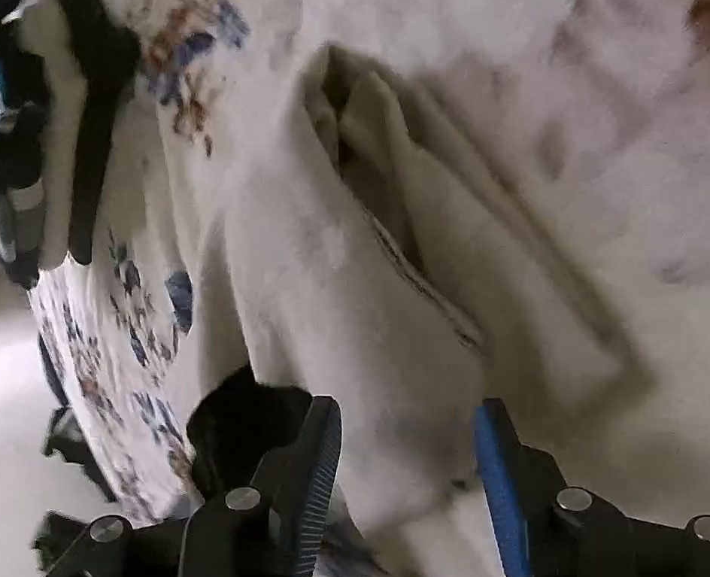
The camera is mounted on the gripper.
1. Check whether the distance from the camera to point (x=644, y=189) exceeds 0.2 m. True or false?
False
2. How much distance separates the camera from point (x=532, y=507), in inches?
Its depth is about 2.9 in.
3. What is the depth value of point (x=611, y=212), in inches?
Somewhere near 5.4 in.
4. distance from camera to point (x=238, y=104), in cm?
It's roughly 25.1 cm from the lens.
